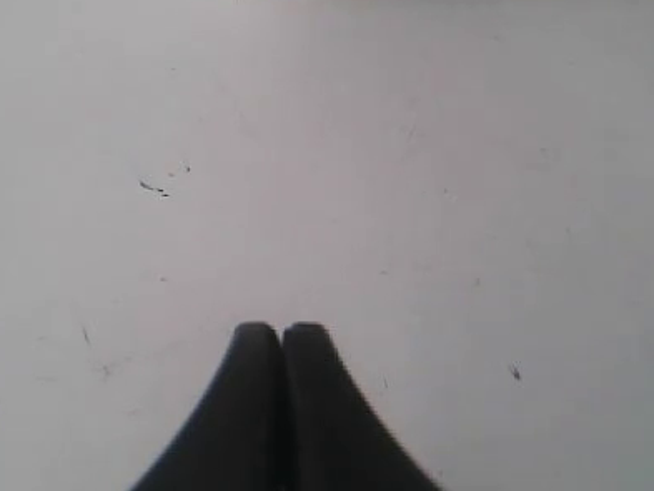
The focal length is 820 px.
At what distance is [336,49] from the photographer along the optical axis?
384 millimetres

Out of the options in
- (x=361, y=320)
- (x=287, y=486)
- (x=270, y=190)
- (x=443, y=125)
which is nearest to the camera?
(x=287, y=486)

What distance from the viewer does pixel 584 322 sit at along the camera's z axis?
0.28m

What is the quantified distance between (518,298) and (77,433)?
0.490 ft

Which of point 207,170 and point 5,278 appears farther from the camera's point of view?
point 207,170

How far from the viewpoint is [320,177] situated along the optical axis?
325 millimetres

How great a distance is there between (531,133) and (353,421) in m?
0.27

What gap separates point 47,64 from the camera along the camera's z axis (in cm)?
37.5

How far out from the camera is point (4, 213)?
30.9cm

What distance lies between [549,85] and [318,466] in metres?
0.31

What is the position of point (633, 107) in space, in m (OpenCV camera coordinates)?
(0.129, -0.059, 0.356)

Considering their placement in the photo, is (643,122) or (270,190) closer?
(270,190)

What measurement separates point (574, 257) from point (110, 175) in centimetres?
17.9

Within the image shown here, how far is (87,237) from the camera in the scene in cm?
30.2

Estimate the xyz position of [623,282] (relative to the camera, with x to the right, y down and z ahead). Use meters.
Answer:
(0.101, 0.012, 0.293)

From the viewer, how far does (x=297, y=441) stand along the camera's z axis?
8.8 cm

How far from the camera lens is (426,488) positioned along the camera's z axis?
0.257 feet

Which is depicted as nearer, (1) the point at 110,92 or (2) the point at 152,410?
(2) the point at 152,410

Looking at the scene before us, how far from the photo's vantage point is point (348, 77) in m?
0.37

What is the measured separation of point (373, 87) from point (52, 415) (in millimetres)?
196

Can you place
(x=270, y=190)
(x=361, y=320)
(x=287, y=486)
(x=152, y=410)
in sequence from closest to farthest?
(x=287, y=486)
(x=152, y=410)
(x=361, y=320)
(x=270, y=190)

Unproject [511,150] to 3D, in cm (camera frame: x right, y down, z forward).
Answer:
(7.5, -3.9, 33.7)

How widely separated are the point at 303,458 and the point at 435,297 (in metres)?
0.20
